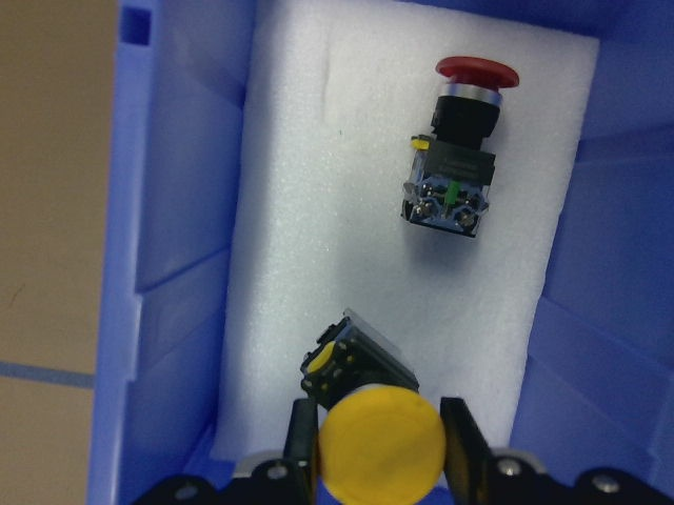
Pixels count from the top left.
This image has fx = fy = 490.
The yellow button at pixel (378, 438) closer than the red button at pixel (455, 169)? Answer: Yes
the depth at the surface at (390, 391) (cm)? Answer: Looks like 14.3 cm.
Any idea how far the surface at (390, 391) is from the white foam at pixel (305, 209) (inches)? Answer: approx 5.3 in
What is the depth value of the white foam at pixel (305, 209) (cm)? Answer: It's roughly 25.6 cm from the lens.
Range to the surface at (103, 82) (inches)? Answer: The camera is 11.0 in from the surface at (103, 82).
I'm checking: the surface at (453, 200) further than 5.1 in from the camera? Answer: Yes
